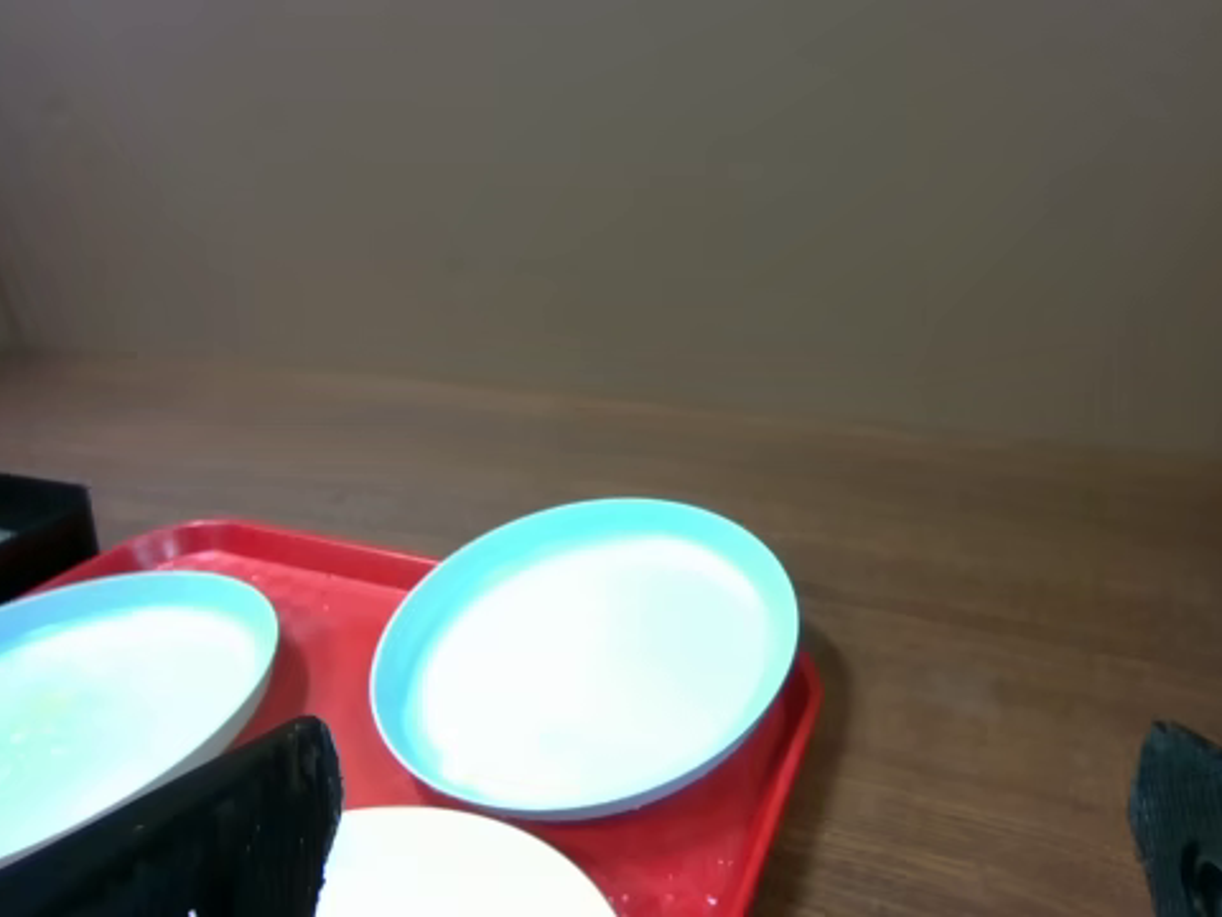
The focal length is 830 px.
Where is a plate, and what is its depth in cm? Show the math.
Location: (586, 648)
Edges: (374, 713), (794, 608)
Size in the image = √((794 - 374)² + (713 - 608)²) = 433 px
True size ≈ 18.1 cm
Distance = focal length × true size / size in the image = 830 × 18.1 / 433 = 34.7 cm
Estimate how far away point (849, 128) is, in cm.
53.8
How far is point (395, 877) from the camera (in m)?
0.275
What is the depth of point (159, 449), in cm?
61.3
